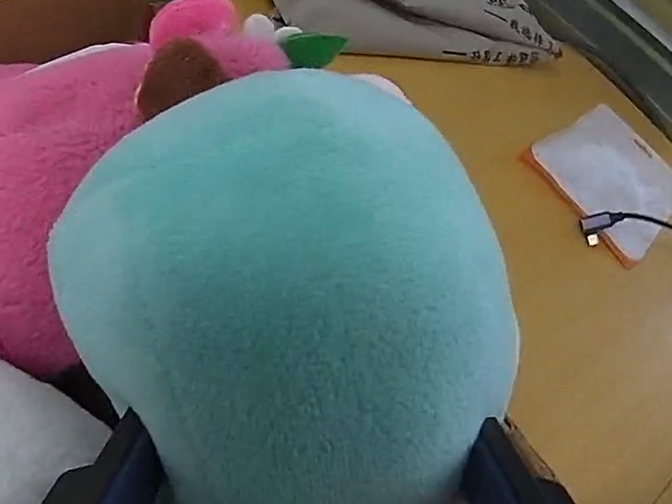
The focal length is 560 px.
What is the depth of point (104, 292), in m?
0.092
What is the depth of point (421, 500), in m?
0.094
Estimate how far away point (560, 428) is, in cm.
25.9
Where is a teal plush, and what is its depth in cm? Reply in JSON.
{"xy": [275, 272], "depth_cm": 9.0}
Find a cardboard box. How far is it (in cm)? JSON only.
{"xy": [11, 37], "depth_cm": 23.3}
